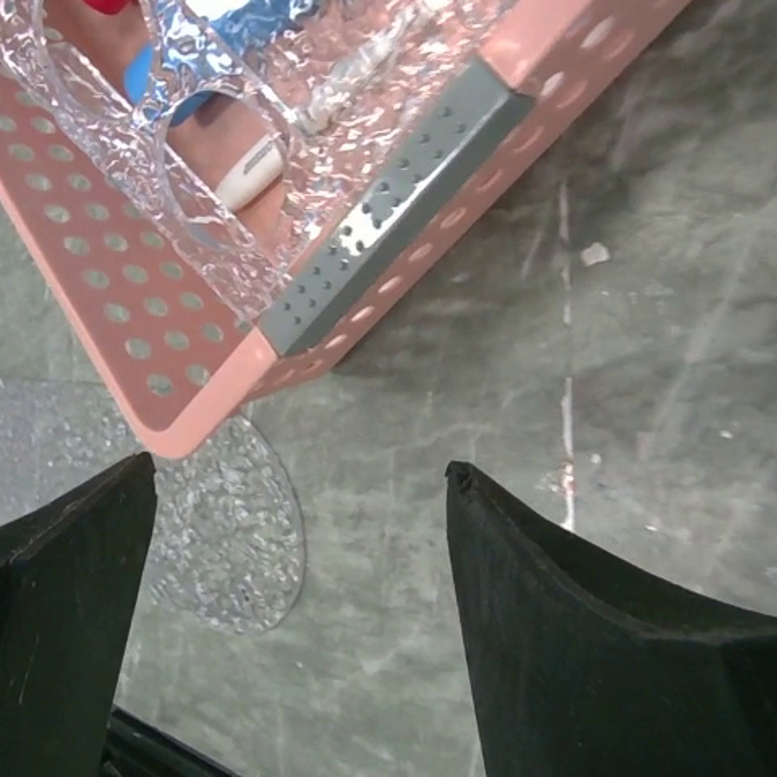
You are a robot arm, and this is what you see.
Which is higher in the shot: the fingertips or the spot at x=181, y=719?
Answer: the fingertips
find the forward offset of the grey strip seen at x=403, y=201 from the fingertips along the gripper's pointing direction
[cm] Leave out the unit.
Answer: 4
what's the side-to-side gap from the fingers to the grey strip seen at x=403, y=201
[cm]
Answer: 2 to the right
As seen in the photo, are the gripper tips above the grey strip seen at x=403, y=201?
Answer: no
